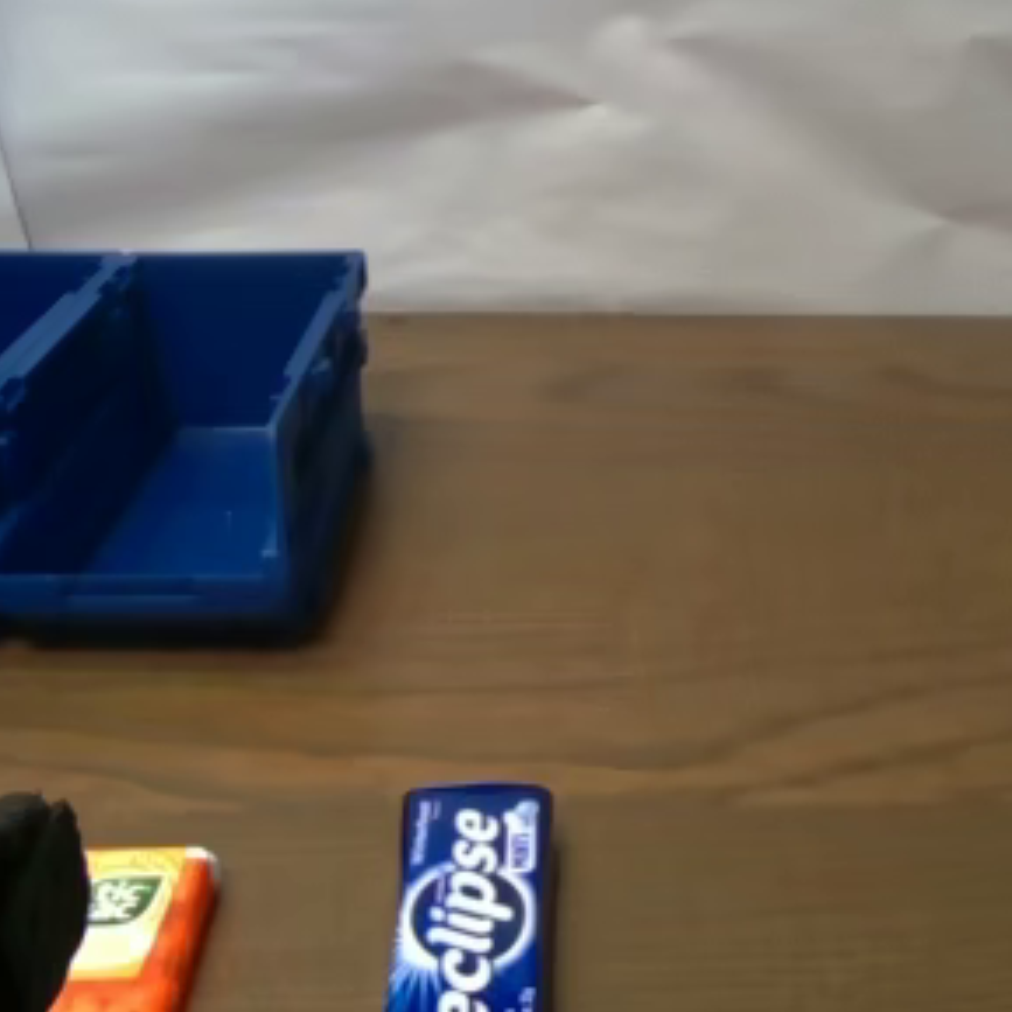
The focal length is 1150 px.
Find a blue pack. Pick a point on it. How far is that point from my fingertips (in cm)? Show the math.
Where the fingertips would meet: pixel (631, 808), depth ≈ 9.9 cm
Blue pack: pixel (467, 999), depth ≈ 24.8 cm
Ahead = object depth - fingertip depth = 24.8 - 9.9 = 14.9 cm
Right of the fingertips ≈ -3.5 cm
Down from the fingertips ≈ 8.7 cm
Distance = √(ahead² + right² + down²) = √(14.9² + (-3.5)² + 8.7²) = 17.6 cm
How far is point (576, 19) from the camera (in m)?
0.55
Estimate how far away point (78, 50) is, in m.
0.55
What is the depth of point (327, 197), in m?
0.59
